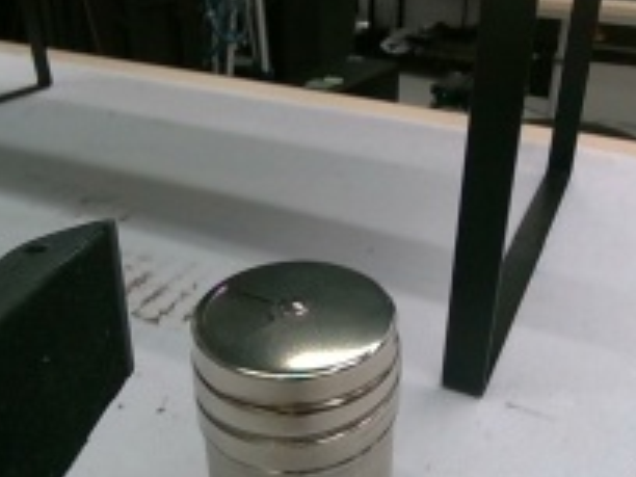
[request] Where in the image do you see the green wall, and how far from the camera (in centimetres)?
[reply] I don't see the green wall anywhere in the frame.
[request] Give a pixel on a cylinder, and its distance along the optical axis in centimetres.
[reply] <297, 419>, 12.2 cm
